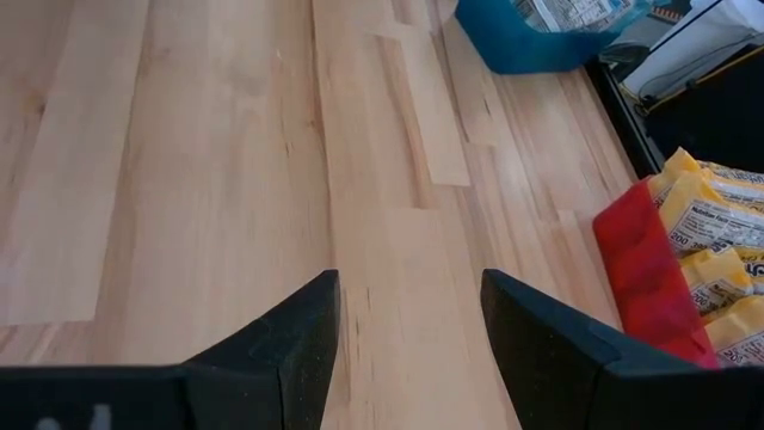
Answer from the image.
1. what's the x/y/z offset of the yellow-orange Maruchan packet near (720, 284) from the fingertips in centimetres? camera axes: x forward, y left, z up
(17.6, -24.4, -3.2)
